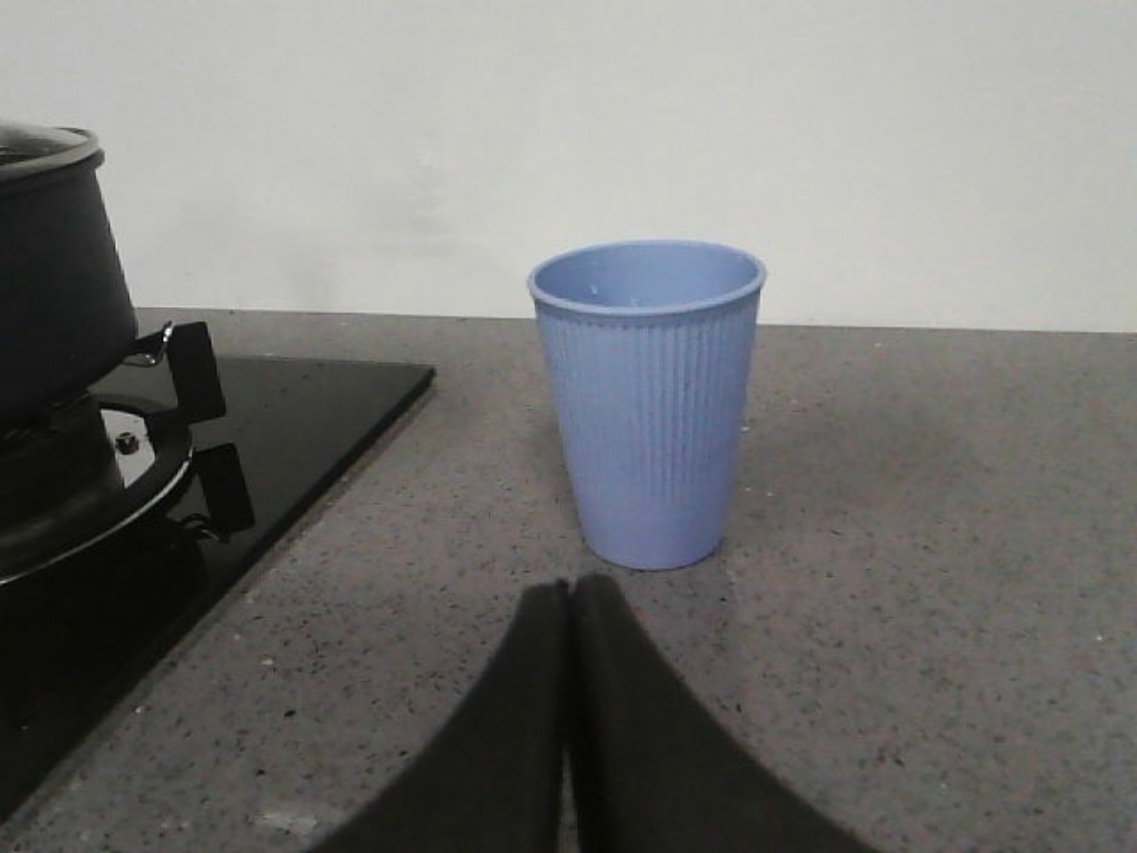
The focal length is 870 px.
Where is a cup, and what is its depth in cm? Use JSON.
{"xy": [649, 406], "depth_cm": 27.5}
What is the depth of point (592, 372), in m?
0.28
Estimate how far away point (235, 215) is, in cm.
60.2
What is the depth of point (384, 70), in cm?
53.3
